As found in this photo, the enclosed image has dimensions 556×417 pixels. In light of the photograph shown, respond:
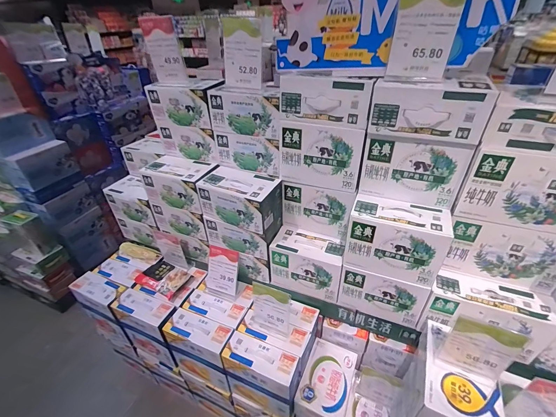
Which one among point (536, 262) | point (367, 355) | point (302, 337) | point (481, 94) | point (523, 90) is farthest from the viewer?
point (367, 355)

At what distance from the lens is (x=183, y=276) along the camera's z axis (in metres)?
1.392

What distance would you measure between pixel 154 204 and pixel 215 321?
2.094ft

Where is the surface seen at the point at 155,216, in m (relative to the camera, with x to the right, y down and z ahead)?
(-0.637, 0.044, 1.417)

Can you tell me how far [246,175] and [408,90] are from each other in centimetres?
66.8

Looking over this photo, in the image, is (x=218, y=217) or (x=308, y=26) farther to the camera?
(x=218, y=217)

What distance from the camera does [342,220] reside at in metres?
1.078

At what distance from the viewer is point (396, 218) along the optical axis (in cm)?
84.2

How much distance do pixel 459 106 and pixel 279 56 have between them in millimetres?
619

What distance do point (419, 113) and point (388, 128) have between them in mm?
88

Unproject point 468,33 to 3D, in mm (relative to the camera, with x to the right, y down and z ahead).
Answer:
(494, -453, 707)

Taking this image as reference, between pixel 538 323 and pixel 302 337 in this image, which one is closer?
pixel 538 323

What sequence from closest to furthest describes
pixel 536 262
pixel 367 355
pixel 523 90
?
pixel 523 90 < pixel 536 262 < pixel 367 355

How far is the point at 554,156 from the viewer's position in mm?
676

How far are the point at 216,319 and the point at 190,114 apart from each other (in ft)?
2.964

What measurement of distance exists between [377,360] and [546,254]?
75.8 cm

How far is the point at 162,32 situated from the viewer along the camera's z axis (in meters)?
1.116

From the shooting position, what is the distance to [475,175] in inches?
30.24

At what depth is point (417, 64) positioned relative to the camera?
2.454 feet

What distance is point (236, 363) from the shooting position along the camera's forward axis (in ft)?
3.389

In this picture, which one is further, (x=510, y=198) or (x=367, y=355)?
(x=367, y=355)

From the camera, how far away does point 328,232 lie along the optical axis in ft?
3.702

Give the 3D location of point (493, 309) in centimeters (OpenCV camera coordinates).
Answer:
(68.0, 32.1, 86.1)
